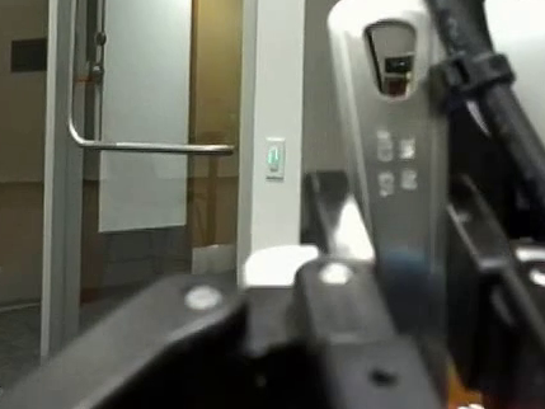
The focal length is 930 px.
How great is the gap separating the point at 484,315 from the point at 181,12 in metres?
3.87

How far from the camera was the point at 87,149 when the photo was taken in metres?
3.56

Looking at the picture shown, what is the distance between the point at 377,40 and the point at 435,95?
14 mm

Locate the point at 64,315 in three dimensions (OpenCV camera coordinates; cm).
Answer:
(-80.1, 42.4, 357.0)

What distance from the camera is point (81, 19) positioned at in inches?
140.46

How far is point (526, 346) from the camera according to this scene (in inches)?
5.03

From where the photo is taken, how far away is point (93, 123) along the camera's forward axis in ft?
11.94

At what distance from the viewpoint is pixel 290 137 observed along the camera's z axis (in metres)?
2.64

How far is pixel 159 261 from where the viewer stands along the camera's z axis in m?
3.84

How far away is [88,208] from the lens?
12.554 ft

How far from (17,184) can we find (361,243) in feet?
14.07

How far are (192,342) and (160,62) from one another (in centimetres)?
379.6

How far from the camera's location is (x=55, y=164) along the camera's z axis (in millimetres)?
3544

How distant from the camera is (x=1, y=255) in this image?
437.8 cm

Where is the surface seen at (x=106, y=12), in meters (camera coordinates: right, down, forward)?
(-0.665, -0.768, 3.640)

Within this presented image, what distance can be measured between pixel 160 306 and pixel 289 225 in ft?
8.28

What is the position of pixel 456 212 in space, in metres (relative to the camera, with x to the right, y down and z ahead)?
(0.030, 0.001, 0.156)
